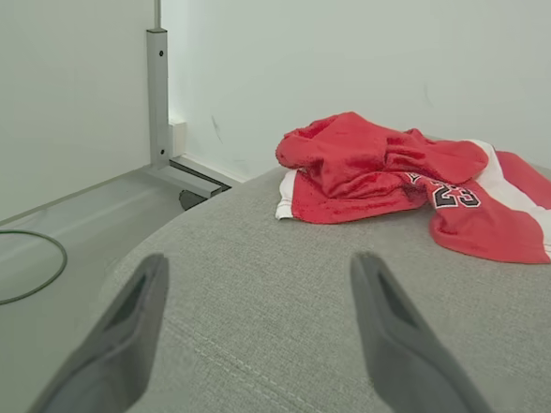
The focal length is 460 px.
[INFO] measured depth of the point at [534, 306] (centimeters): 30.7
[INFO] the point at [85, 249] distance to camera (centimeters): 88.6
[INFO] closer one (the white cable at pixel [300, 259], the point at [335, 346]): no white cable visible
